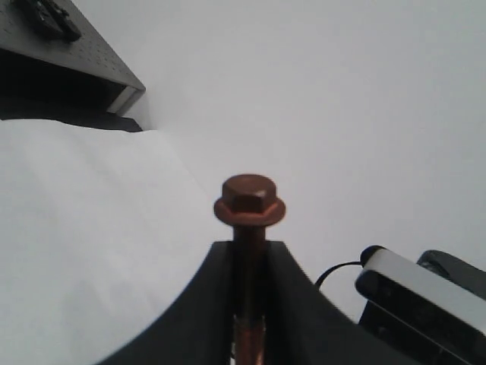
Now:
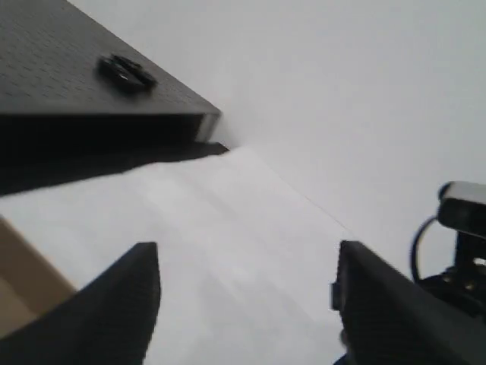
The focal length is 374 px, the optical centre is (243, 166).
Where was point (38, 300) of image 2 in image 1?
out of view
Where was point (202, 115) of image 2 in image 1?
[124, 87]
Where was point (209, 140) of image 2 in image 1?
[124, 114]
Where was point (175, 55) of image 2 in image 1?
[110, 14]
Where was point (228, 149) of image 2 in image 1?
[142, 129]
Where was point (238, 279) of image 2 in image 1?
[111, 267]
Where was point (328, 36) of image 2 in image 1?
[270, 48]
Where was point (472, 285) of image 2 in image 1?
moved
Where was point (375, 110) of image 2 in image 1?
[294, 131]
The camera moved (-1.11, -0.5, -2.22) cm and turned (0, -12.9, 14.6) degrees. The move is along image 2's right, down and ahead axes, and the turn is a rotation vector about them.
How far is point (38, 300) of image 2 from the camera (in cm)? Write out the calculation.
In image 1: out of view, so can't triangulate
Depth by eye ≈ 29.6 cm
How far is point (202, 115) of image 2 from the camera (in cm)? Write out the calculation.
In image 1: (124, 87)
Lens distortion: small
Corrected for the turn = (124, 87) rotated by (0, 12.9, -14.6) degrees = (196, 111)
Parallax in x = 196 - 202 = -6 px, too small to triangulate
Depth by eye ≈ 79.7 cm
